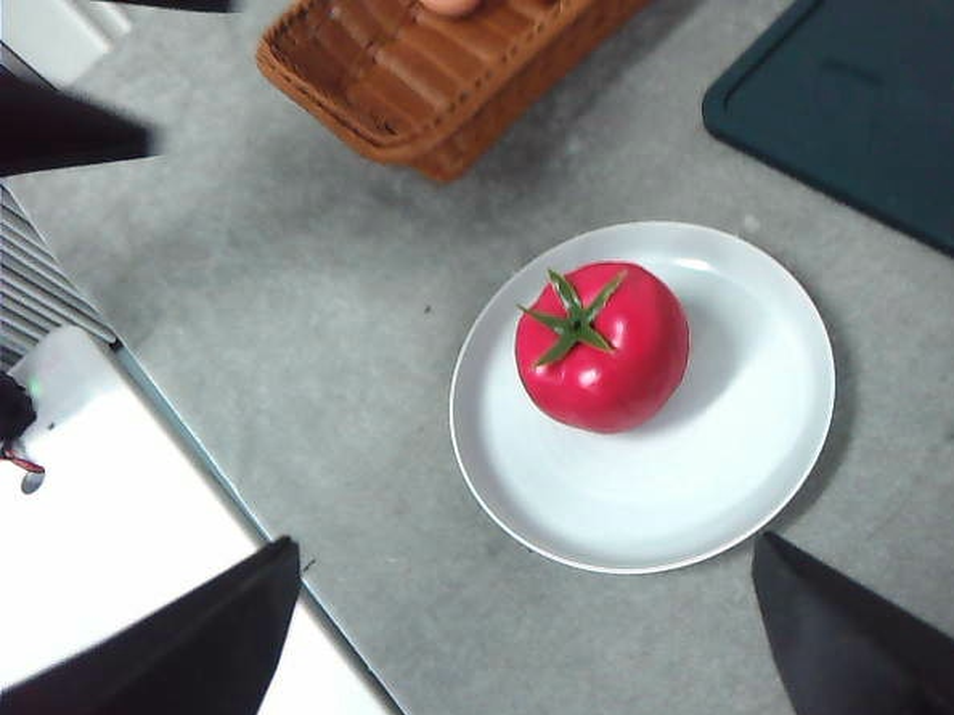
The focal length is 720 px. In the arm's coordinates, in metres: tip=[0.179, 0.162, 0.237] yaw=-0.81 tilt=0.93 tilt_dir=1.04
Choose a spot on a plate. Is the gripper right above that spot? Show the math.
Plate: pixel (707, 466)
Spot straight below the gripper: (701, 699)
Error right in the picture ≈ 0.015 m
Error up in the picture ≈ 0.099 m
Picture right, in the arm's axes = (cos(yaw), sin(yaw)) = (cos(-0.81), sin(-0.81)) = (0.689, -0.724)
Picture up, in the arm's axes = (-sin(yaw), cos(yaw)) = (0.724, 0.689)
Move = error right × picture right + error up × picture up = 0.015 × (0.689, -0.724) + 0.099 × (0.724, 0.689) = (0.082, 0.057) m
Goal = tip + move = (0.179, 0.162) + (0.082, 0.057) = (0.261, 0.219) m
Distance to move = √(0.082² + 0.057²) = 0.100 m
Lined up (within 0.02 m)? 0.100 ≥ 0.02, so no
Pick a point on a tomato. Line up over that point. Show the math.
Tomato: pixel (603, 344)
Spot straight below the gripper: (701, 699)
Error right in the picture ≈ -0.017 m
Error up in the picture ≈ 0.132 m
Picture right, in the arm's axes = (cos(yaw), sin(yaw)) = (cos(-0.81), sin(-0.81)) = (0.689, -0.724)
Picture up, in the arm's axes = (-sin(yaw), cos(yaw)) = (0.724, 0.689)
Move = error right × picture right + error up × picture up = -0.017 × (0.689, -0.724) + 0.132 × (0.724, 0.689) = (0.084, 0.103) m
Goal = tip + move = (0.179, 0.162) + (0.084, 0.103) = (0.263, 0.265) m
Distance to move = √(0.084² + 0.103²) = 0.133 m
Already lined up (within 0.02 m)? 0.133 ≥ 0.02, so no
